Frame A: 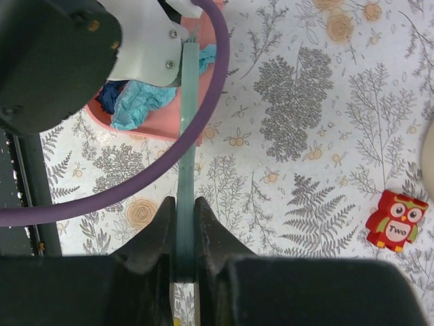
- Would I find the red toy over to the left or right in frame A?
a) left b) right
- b)
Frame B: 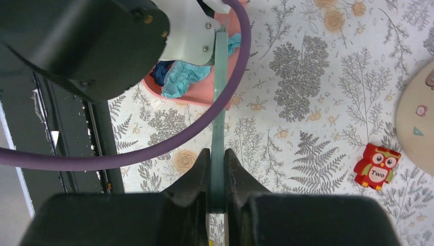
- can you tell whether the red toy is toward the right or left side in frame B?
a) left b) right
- b)
